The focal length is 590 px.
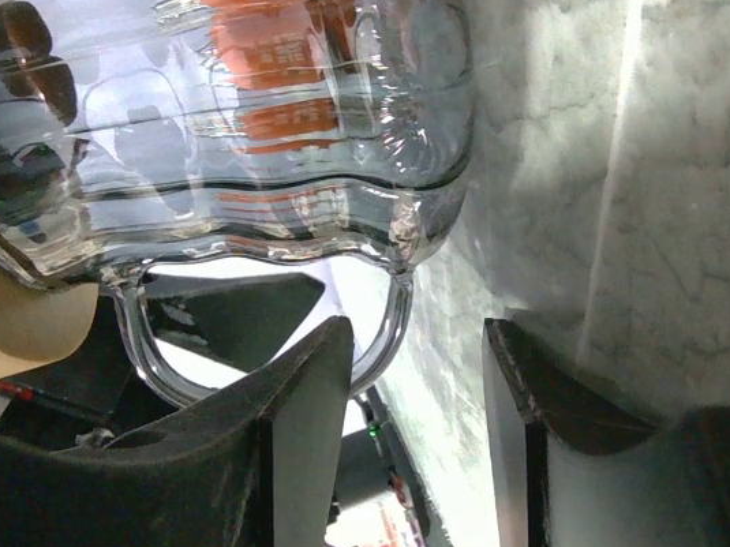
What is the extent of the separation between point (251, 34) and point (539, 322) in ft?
0.258

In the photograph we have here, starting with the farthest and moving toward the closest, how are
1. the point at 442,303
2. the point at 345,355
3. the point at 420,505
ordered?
the point at 420,505, the point at 442,303, the point at 345,355

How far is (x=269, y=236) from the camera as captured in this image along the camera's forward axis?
11.7 centimetres

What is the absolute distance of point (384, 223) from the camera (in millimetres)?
115

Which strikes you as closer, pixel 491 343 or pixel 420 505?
pixel 491 343

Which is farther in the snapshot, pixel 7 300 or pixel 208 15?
pixel 7 300

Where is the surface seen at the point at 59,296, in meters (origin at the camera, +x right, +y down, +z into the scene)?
(-0.066, 0.005, 0.138)

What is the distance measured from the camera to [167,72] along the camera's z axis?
9.8 cm

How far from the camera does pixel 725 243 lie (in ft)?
0.202

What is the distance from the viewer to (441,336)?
228 mm

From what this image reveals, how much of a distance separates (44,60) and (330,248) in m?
0.056

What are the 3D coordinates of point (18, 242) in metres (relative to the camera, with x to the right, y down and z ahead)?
(-0.062, -0.006, 0.114)

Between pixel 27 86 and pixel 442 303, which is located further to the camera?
pixel 442 303

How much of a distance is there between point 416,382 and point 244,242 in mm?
231

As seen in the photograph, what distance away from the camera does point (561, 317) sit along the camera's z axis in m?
0.112

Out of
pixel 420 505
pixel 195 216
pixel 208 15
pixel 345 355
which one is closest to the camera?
pixel 208 15

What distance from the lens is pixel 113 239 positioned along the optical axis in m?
0.117

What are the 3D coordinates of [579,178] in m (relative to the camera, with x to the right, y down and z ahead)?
(0.034, -0.015, 0.089)

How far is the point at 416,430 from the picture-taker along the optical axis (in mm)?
405

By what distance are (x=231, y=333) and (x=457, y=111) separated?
0.184 meters

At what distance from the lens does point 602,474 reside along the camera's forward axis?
42mm

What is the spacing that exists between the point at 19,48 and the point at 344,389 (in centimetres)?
8.6

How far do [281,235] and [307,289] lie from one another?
0.428 ft
